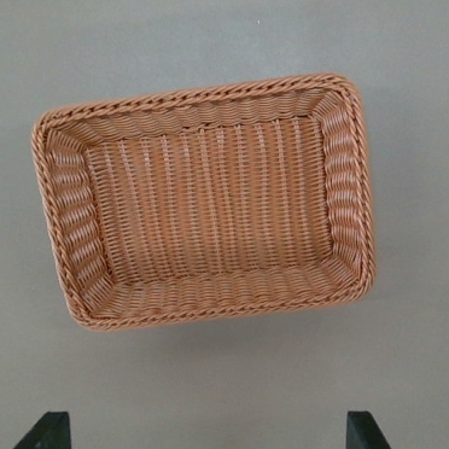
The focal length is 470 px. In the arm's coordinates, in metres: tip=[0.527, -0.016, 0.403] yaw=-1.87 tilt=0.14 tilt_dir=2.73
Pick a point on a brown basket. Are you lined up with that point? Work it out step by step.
Brown basket: pixel (206, 203)
Where the gripper would land: (235, 221)
Error right in the image ≈ -0.032 m
Error up in the image ≈ 0.023 m
Image right, in the arm's axes = (cos(yaw), sin(yaw)) = (cos(-1.87), sin(-1.87)) = (-0.295, -0.956)
Image up, in the arm's axes = (-sin(yaw), cos(yaw)) = (0.956, -0.295)
Move = error right × image right + error up × image up = -0.032 × (-0.295, -0.956) + 0.023 × (0.956, -0.295) = (0.031, 0.024) m
Goal = tip + move = (0.527, -0.016) + (0.031, 0.024) = (0.558, 0.008) m
Distance to move = √(0.031² + 0.024²) = 0.039 m
Lined up (within 0.02 m)? 0.039 ≥ 0.02, so no
